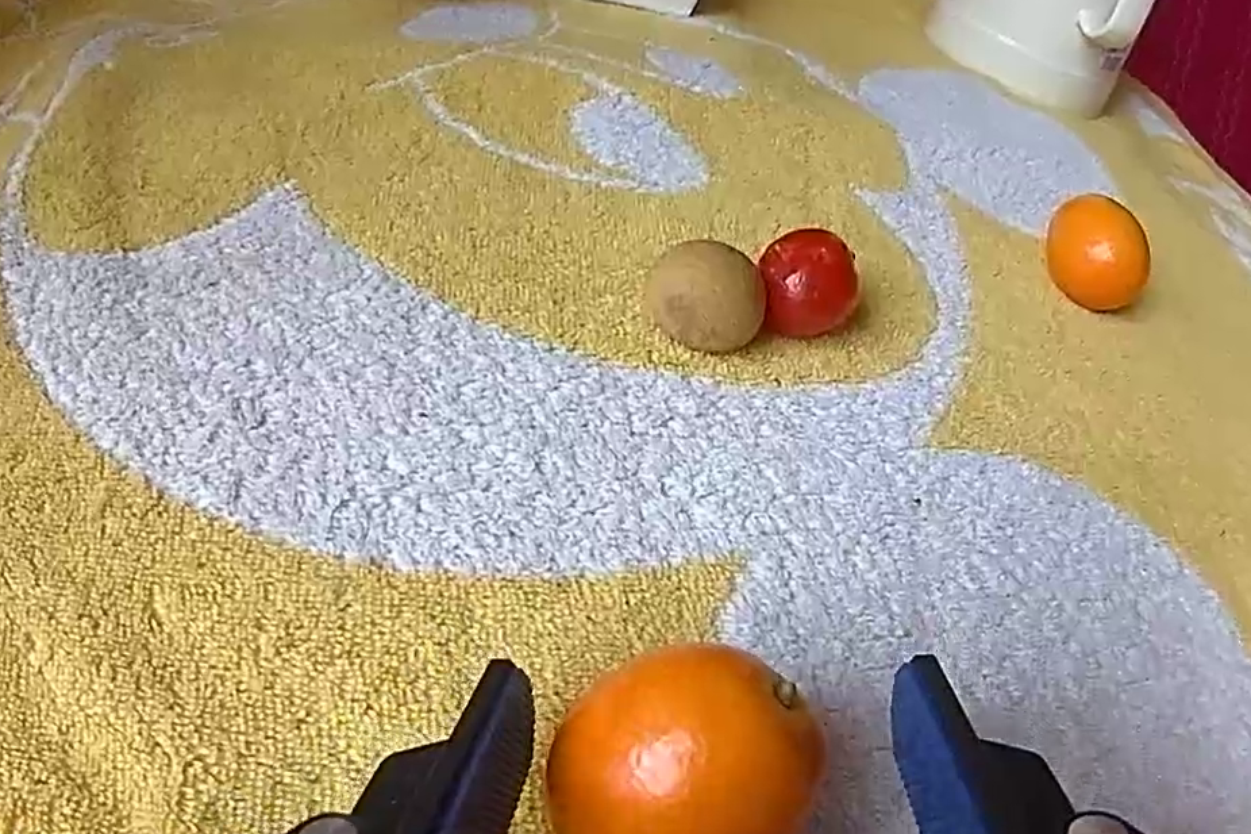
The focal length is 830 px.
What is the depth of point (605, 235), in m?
0.231
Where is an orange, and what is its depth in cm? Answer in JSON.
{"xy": [686, 768], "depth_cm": 9.9}
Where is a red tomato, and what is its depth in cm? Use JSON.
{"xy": [805, 268], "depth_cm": 20.5}
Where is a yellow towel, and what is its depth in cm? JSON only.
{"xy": [168, 379], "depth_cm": 15.9}
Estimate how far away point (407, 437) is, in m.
0.168
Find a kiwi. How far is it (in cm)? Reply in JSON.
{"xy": [701, 292], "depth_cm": 19.4}
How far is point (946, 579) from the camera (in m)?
0.178
